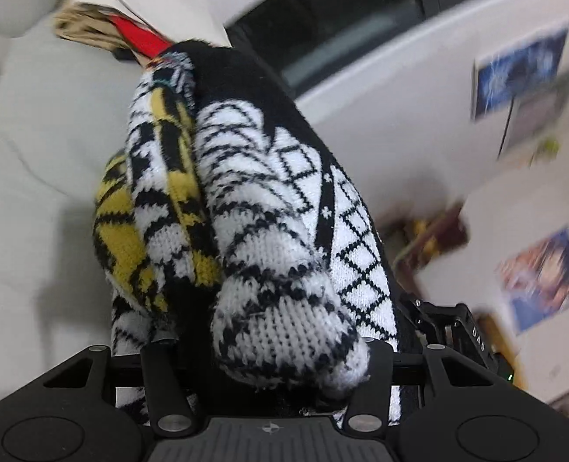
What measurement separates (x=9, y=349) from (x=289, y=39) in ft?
3.350

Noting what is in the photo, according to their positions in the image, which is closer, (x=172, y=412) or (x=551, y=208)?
(x=172, y=412)

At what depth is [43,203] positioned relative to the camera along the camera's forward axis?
183 mm

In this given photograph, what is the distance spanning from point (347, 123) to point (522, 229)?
189.1cm

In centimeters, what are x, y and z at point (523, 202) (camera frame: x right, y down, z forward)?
(189.5, -24.4, 206.3)

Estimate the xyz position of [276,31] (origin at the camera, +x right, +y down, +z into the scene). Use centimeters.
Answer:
(-1.9, -60.1, 84.5)

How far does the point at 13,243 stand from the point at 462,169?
7.158 feet

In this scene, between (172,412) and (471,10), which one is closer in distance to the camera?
(172,412)

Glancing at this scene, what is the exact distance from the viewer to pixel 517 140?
1.662 m

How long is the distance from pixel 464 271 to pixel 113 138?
2.561 meters

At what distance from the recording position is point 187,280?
0.292ft

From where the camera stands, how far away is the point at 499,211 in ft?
7.066

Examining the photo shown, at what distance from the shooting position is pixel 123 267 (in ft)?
0.341

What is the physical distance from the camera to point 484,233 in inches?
86.50

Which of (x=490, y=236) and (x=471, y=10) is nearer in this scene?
(x=471, y=10)

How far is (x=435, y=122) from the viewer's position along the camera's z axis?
1296 mm

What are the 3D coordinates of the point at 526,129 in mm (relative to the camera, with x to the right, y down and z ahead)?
(1523, -656, 1553)

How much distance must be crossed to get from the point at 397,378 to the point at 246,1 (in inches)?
27.74

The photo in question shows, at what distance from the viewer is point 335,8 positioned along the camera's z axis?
80.9 centimetres

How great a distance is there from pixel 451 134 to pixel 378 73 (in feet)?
2.251

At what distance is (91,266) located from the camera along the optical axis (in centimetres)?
19.1

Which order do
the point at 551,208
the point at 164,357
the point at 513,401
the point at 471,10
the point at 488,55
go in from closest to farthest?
1. the point at 513,401
2. the point at 164,357
3. the point at 471,10
4. the point at 488,55
5. the point at 551,208

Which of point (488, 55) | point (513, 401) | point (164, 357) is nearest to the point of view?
point (513, 401)
